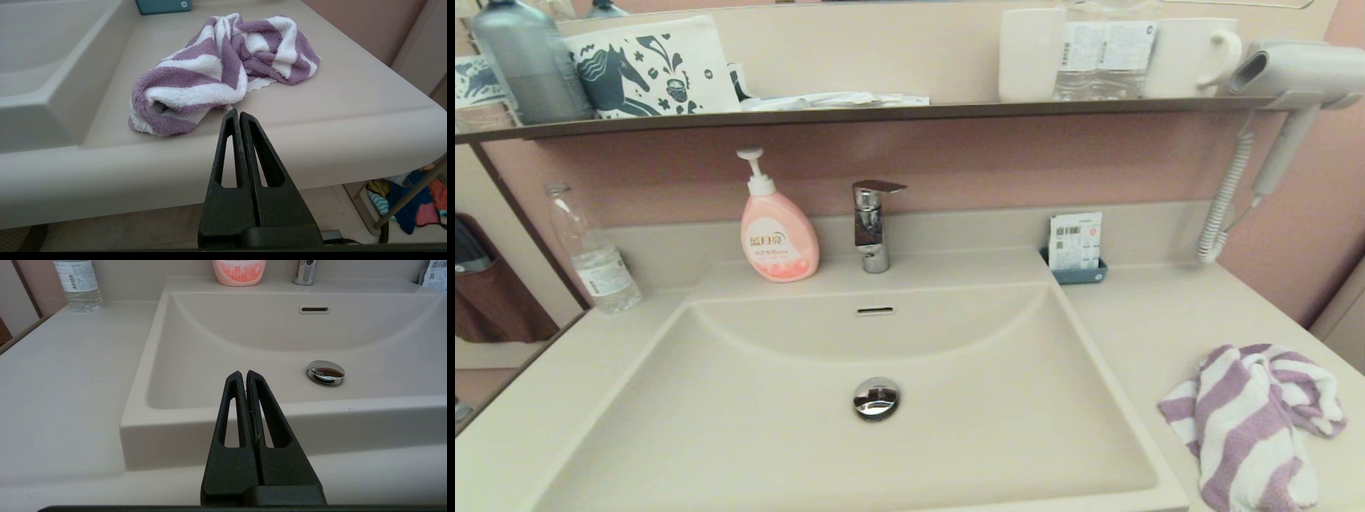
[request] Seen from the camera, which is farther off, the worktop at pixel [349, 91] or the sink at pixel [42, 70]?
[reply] sink
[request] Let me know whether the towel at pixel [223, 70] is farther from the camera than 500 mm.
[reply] no
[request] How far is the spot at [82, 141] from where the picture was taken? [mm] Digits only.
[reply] 228
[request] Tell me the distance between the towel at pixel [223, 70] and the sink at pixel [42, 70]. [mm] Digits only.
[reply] 397
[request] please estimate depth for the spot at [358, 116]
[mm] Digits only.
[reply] 233
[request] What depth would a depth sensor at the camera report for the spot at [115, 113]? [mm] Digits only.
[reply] 257
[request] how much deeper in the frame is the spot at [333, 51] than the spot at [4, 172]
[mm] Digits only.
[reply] 126
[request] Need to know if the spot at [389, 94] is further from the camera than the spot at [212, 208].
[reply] yes
